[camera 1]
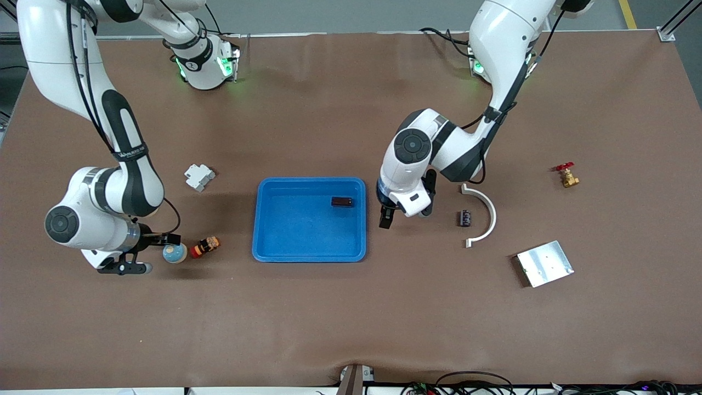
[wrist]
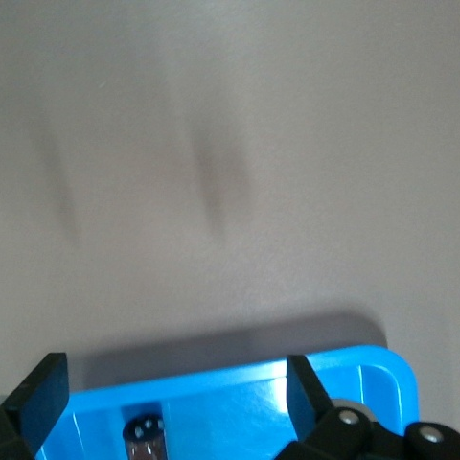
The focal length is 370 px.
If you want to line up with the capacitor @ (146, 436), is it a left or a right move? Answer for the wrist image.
Left.
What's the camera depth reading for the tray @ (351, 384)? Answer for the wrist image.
Maybe 27 centimeters.
